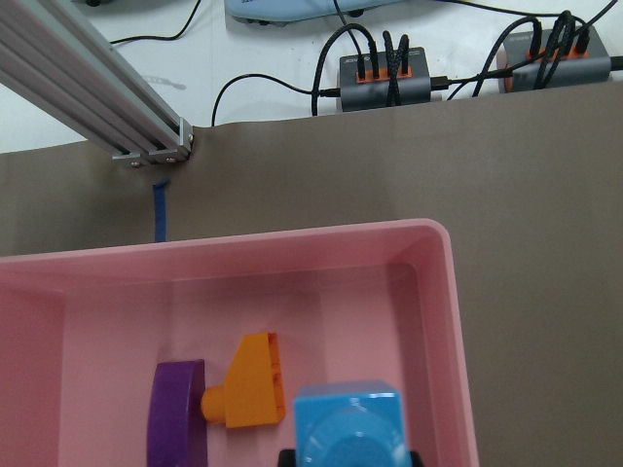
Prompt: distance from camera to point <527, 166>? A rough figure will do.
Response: I'd estimate 362 mm.

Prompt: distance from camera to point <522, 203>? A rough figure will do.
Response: I'd estimate 356 mm.

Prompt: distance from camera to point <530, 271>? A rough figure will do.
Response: I'd estimate 345 mm.

